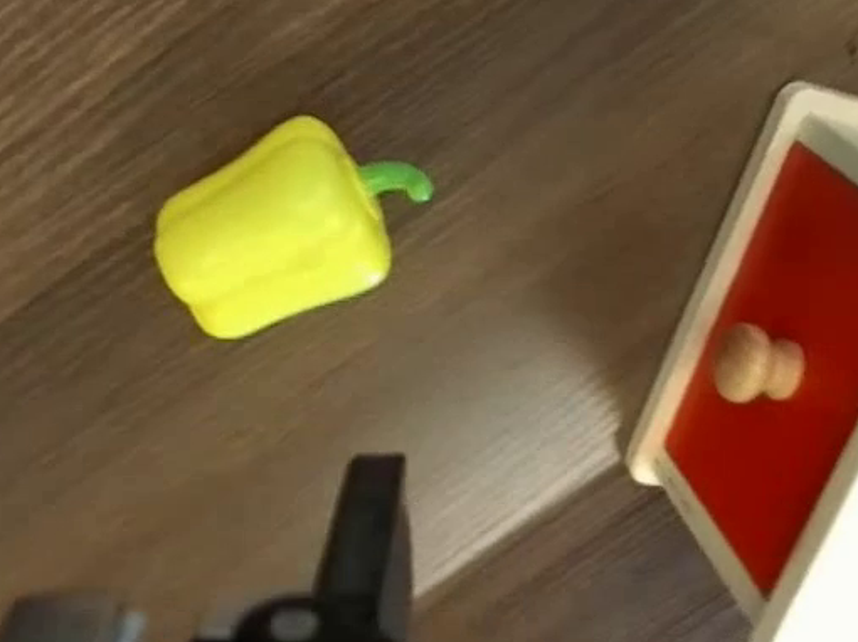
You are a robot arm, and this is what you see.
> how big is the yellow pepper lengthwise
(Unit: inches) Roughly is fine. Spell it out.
Three inches
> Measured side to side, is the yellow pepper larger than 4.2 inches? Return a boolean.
False
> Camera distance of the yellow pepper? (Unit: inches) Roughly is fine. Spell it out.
Thirteen inches
